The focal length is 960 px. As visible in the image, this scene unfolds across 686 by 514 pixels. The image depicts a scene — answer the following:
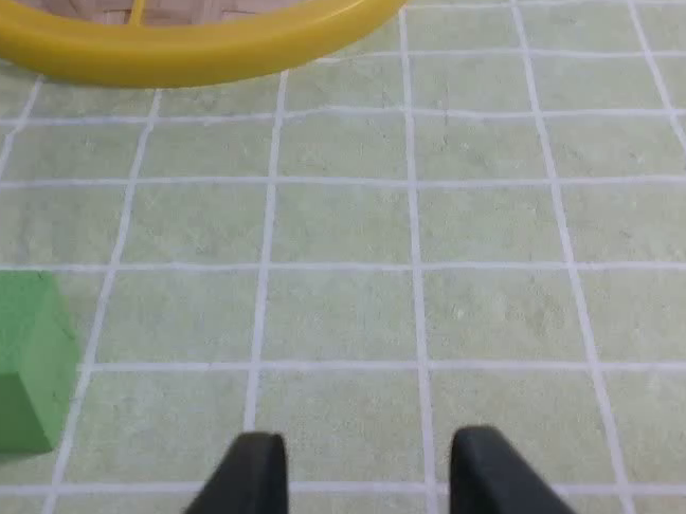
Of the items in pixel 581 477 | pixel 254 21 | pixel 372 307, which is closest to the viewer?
pixel 581 477

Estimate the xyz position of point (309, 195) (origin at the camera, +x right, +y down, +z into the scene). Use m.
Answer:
(-0.011, -0.021, 0.322)

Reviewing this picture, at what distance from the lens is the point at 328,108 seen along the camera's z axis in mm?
357

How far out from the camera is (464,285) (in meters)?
0.290

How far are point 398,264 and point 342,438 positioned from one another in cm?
6.6

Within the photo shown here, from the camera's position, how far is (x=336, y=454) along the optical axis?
0.814 feet

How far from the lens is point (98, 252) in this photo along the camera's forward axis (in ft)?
1.001

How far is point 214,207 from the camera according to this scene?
319 mm

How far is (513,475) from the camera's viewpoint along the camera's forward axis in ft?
0.330

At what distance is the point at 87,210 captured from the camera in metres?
0.320

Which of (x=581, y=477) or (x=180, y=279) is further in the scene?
(x=180, y=279)

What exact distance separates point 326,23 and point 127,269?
0.446 ft

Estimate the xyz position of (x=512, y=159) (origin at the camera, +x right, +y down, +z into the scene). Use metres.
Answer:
(0.059, -0.034, 0.332)

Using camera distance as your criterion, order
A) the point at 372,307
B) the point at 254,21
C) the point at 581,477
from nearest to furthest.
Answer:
1. the point at 581,477
2. the point at 372,307
3. the point at 254,21

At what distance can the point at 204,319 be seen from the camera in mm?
283

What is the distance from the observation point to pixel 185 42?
14.37 inches

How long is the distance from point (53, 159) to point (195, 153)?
0.050 m

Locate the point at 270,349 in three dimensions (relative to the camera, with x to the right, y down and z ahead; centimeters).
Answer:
(-2.1, 2.7, 27.4)

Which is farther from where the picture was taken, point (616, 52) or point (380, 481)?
point (616, 52)

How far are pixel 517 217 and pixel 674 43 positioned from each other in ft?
0.406

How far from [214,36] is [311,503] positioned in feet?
0.652

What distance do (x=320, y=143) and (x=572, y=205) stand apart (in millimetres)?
91
